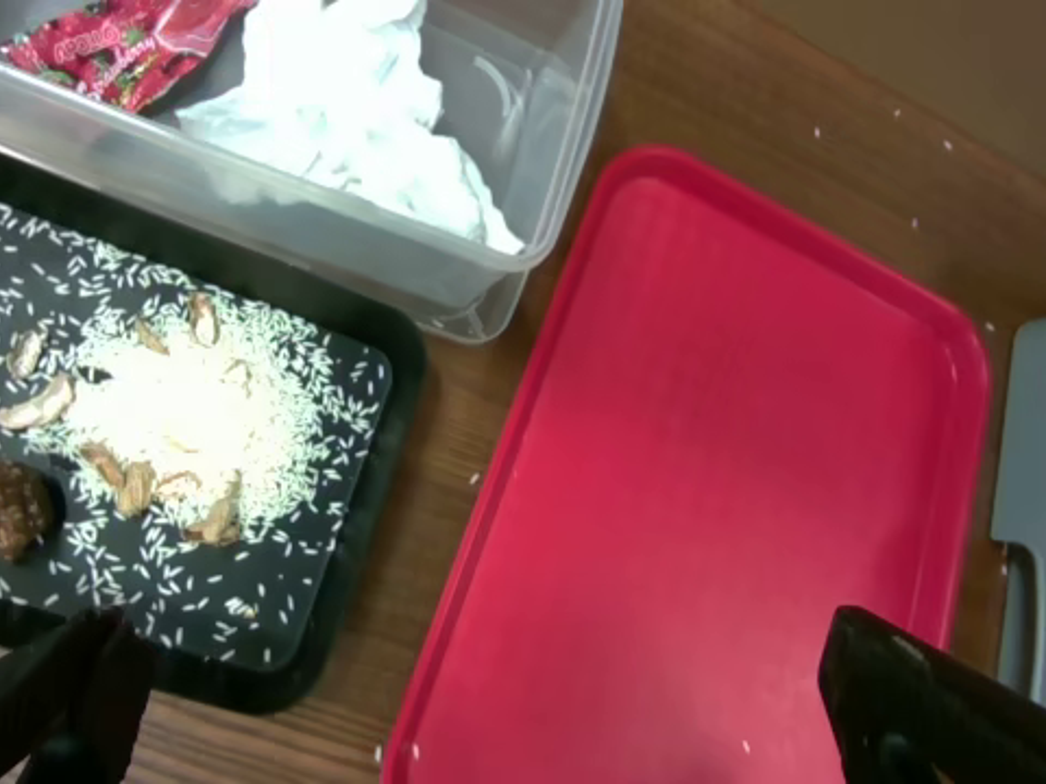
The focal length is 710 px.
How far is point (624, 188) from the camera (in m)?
0.429
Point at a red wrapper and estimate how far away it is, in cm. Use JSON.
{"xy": [118, 46], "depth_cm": 35.1}
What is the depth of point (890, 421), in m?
0.453
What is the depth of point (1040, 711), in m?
0.065
